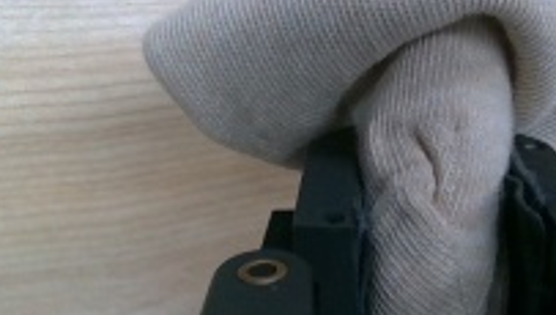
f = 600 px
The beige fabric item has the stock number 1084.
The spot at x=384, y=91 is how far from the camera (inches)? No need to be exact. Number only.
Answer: 4
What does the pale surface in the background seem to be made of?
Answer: Wood or wood-look laminate
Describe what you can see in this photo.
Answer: A black gripper has a piece of beige ribbed fabric pinched between its jaws. The fabric spreads out across the top of the view, and behind it is a pale surface with a wood grain look.
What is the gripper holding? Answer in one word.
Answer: Fabric
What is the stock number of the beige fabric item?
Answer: 1084
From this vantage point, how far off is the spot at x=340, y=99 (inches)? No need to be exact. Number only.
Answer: 4
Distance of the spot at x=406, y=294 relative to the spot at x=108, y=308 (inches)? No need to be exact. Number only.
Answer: 4
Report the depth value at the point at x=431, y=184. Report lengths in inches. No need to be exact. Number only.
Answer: 3
